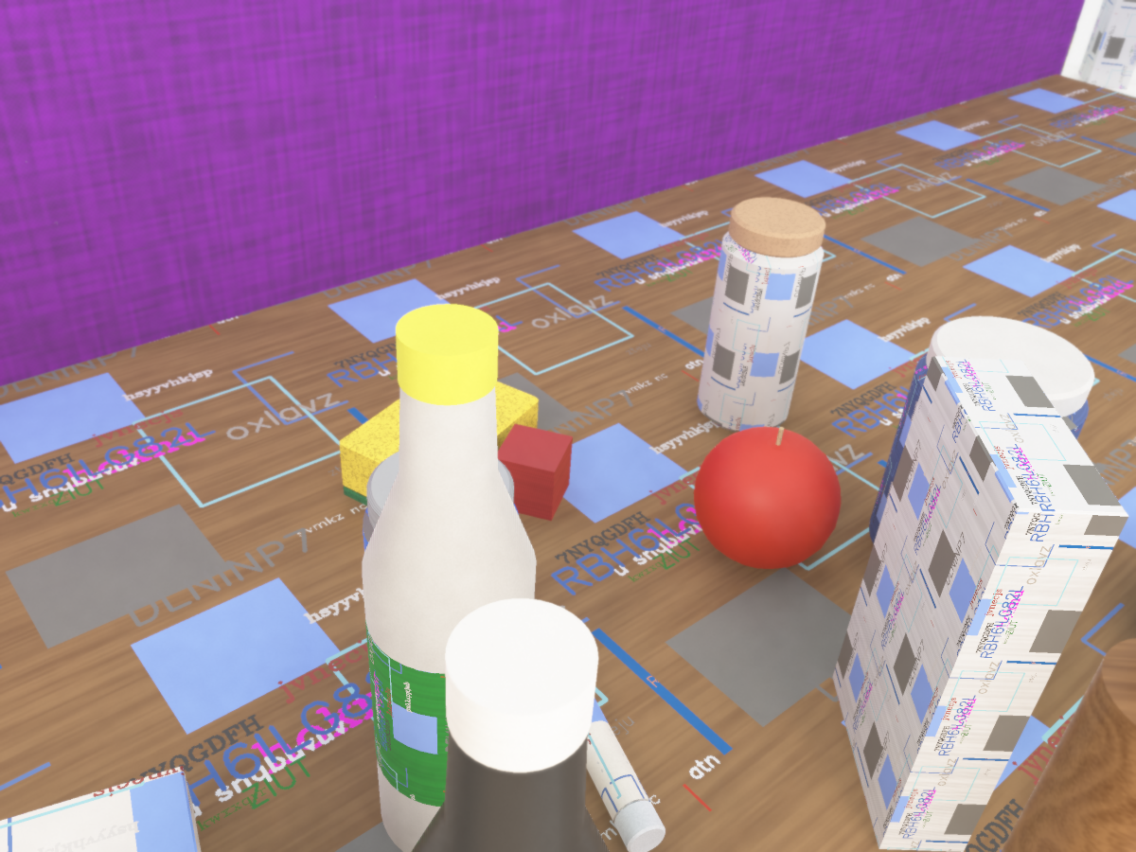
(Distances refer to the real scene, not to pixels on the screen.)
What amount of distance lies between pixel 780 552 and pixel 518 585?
22.5 cm

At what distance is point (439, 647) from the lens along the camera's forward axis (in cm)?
33.7

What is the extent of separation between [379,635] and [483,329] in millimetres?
116

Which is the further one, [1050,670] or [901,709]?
[901,709]

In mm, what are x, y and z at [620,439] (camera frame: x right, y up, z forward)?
(33, -9, 654)

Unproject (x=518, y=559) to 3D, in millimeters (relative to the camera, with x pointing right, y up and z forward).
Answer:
(-17, -44, 341)

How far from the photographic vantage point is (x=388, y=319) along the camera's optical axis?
76.0cm

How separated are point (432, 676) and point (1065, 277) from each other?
0.749m

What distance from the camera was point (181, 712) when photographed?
0.464 metres

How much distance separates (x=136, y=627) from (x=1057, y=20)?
1.340m

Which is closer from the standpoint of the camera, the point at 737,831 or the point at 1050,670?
the point at 1050,670

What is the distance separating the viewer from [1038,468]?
1.112 feet

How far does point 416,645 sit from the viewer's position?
33.8cm

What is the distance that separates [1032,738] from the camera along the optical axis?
1.575ft

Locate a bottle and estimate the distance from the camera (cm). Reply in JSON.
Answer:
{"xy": [435, 551], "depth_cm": 32.4}

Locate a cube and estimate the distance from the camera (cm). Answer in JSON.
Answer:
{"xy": [537, 469], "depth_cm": 56.8}

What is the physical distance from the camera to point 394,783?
1.285 feet

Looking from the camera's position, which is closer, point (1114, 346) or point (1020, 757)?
point (1020, 757)

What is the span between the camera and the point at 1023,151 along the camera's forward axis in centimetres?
113.9
